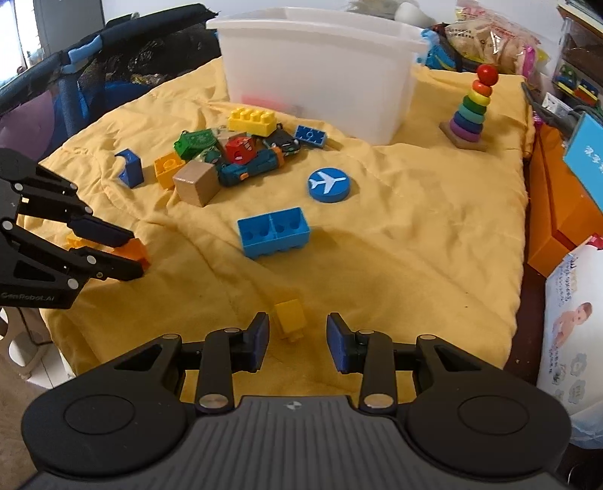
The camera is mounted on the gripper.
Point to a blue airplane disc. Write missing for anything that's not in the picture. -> (328, 184)
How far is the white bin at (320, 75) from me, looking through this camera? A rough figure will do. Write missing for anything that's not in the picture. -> 259 mm, roughly.
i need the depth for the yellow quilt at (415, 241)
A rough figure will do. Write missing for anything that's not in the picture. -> The depth is 213 mm.
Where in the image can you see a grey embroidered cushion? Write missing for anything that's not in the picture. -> missing
